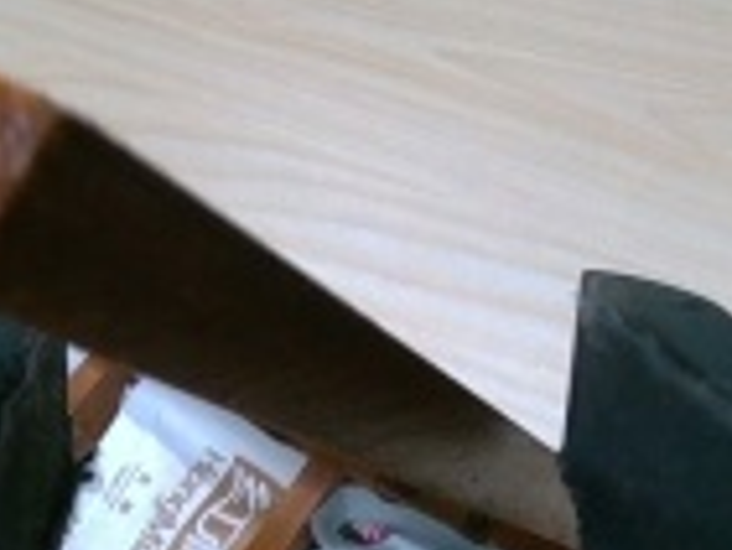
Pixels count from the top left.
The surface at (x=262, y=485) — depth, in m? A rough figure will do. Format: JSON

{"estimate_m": 0.25}

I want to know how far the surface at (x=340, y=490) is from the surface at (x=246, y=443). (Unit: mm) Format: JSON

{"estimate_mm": 30}

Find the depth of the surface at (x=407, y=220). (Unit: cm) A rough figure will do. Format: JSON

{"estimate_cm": 34}

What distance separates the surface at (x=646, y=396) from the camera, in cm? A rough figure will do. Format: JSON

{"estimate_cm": 9}

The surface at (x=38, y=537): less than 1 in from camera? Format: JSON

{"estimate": false}

